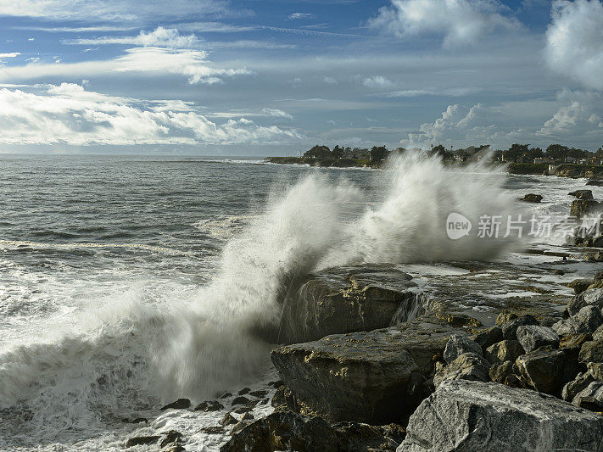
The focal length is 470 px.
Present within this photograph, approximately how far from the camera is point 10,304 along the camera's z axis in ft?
40.5

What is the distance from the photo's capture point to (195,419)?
25.7 feet

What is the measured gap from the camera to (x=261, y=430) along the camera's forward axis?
5463 mm

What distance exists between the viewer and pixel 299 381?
7645 millimetres

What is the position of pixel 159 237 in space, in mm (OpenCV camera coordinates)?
(-7273, 566, 23715)

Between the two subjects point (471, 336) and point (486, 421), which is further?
point (471, 336)

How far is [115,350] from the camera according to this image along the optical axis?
9.58 meters

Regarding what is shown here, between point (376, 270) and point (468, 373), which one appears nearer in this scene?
point (468, 373)

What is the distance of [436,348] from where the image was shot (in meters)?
7.26

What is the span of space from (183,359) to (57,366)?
238cm

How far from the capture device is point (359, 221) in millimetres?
18877

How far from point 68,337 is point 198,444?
4299 mm

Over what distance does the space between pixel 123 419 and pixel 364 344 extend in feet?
14.2

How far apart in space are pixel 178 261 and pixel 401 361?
42.2ft

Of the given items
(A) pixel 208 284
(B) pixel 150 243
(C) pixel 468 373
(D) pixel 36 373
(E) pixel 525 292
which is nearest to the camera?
(C) pixel 468 373

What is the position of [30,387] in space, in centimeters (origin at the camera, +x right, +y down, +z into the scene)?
(-493, 293, 840)

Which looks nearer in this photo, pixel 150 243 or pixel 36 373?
pixel 36 373

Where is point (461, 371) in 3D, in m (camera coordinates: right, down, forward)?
(2.06, 1.86, 6.02)

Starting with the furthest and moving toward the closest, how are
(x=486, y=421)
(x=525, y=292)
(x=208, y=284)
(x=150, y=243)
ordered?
(x=150, y=243) → (x=208, y=284) → (x=525, y=292) → (x=486, y=421)

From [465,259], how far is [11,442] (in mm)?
12206

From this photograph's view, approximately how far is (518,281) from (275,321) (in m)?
5.99

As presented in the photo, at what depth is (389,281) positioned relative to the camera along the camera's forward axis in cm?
1085

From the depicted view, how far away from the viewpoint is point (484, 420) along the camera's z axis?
4.07 meters
